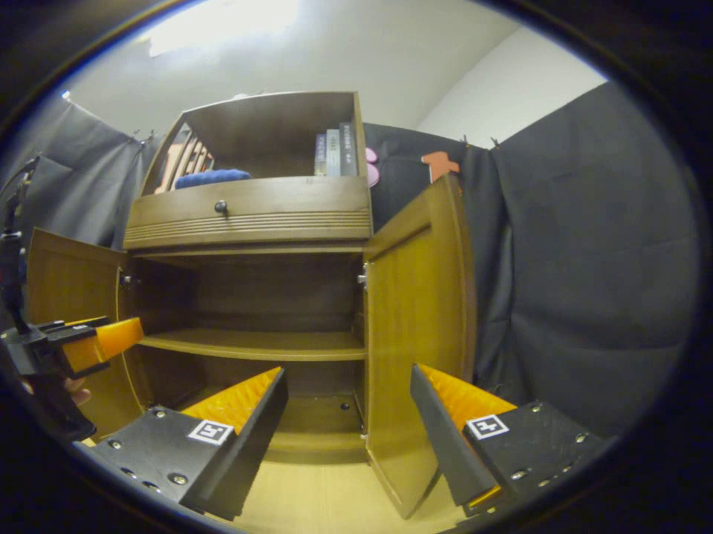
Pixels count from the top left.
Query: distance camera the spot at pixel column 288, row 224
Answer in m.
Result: Somewhere near 0.410 metres.
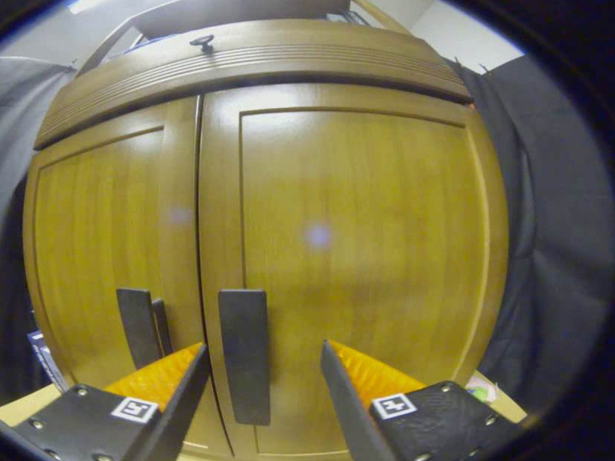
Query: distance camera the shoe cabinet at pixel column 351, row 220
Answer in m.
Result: Somewhere near 0.167 metres.
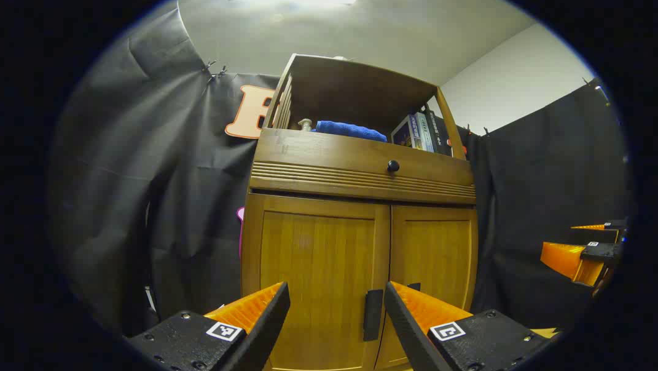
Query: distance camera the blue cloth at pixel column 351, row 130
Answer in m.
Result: Somewhere near 0.431 metres.
